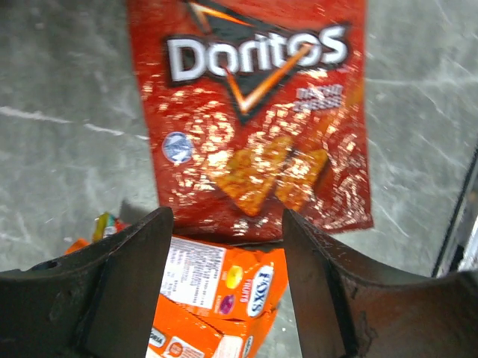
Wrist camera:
Query: What is the distance that the fingertips are from the small red pack at 251,85? In cm, please.
Result: About 10.9 cm
Query: For the orange packet at 244,335, what's the left/right correction for the gripper? In cm, please.
Result: Right: 0.4 cm
